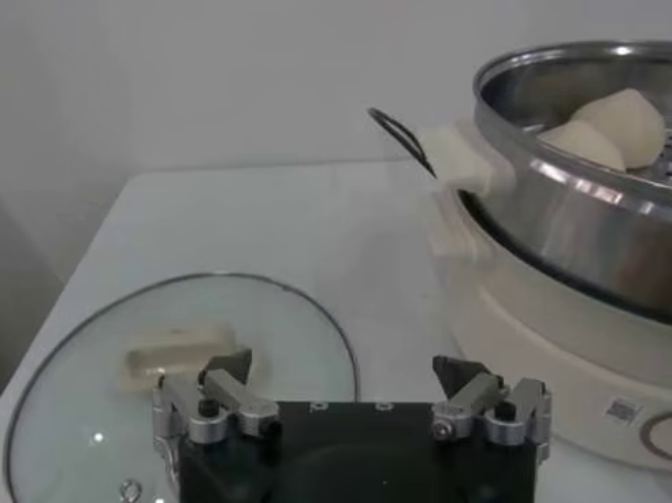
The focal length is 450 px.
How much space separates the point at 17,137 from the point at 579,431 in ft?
2.408

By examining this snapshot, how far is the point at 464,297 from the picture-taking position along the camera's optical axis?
0.367 meters

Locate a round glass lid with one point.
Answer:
(85, 409)

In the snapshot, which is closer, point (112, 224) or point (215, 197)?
point (112, 224)

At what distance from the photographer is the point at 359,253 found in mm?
512

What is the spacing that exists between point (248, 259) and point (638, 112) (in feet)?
1.259

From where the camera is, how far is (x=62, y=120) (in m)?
0.598

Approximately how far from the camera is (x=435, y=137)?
0.310m

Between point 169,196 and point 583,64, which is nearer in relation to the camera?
point 583,64

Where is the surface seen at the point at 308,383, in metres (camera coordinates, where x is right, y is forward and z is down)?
(-0.023, 0.373, 0.110)

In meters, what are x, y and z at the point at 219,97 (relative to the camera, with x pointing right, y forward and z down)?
(-0.158, 0.605, -0.208)

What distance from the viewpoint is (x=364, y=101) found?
2.071 ft

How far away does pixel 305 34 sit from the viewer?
0.568 m

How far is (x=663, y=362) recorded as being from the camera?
0.853 ft

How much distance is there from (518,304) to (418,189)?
0.331m

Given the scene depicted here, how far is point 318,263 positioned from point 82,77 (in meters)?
0.396

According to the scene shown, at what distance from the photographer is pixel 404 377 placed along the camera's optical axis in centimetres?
38.5

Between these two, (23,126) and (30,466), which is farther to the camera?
(23,126)
